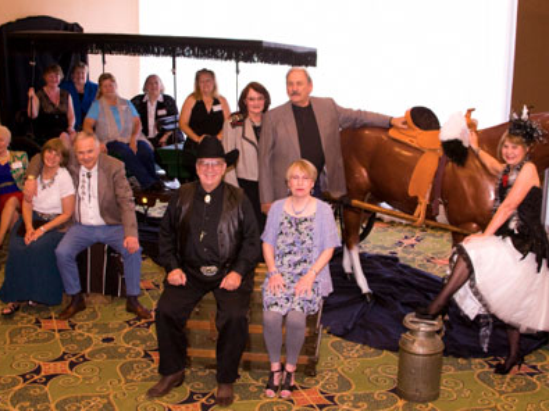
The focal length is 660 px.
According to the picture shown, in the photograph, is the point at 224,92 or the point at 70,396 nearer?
the point at 70,396

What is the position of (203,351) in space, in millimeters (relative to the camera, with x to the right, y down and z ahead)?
(-447, 929, 4198)

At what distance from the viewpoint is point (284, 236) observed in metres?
4.00

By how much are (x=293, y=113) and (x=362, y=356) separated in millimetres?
1829

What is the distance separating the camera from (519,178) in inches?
152

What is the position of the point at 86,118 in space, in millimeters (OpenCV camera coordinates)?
(-1946, -903, 6955)

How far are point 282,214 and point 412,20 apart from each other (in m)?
4.70

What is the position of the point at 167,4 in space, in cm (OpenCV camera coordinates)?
(-158, -298, 986)

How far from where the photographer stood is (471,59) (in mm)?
7497

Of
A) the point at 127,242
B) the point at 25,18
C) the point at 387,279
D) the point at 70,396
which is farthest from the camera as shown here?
the point at 25,18

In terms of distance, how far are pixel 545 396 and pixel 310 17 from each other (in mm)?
5928

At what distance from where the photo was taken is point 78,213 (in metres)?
5.21

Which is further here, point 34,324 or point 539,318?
point 34,324

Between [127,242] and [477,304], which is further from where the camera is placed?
[127,242]

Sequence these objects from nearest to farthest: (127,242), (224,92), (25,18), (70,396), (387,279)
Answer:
(70,396), (127,242), (387,279), (25,18), (224,92)

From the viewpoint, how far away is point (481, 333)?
4.25 metres

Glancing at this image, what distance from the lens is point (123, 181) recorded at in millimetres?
5081

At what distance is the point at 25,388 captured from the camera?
404 cm

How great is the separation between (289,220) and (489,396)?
1.62 metres

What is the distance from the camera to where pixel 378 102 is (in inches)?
322

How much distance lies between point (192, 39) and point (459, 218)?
3.13 metres

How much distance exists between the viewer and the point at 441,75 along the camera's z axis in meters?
7.73

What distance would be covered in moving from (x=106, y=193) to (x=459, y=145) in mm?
2641
